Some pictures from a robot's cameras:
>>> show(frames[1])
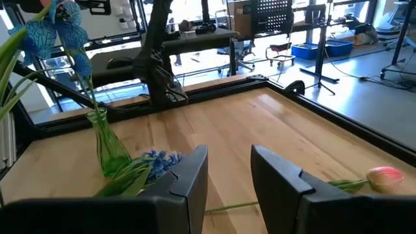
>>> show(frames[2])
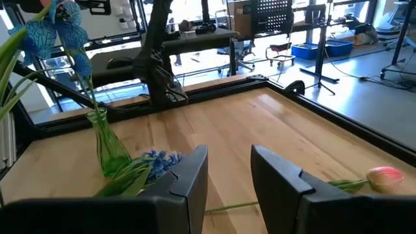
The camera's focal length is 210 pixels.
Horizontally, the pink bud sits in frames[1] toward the right.
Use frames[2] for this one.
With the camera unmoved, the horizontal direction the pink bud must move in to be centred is left.
